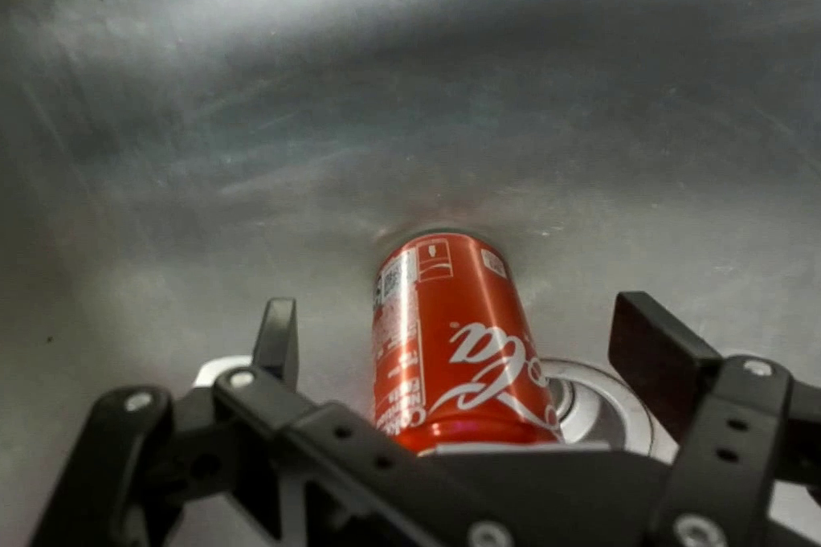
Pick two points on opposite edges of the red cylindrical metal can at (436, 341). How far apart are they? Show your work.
Real size ≈ 4.7 cm
Endpoints: (373, 347), (529, 334)
Size in pixels = √((529 - 373)² + (347 - 334)²) = 157 px
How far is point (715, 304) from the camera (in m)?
0.23
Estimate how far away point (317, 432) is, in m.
0.09
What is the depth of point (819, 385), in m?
0.24
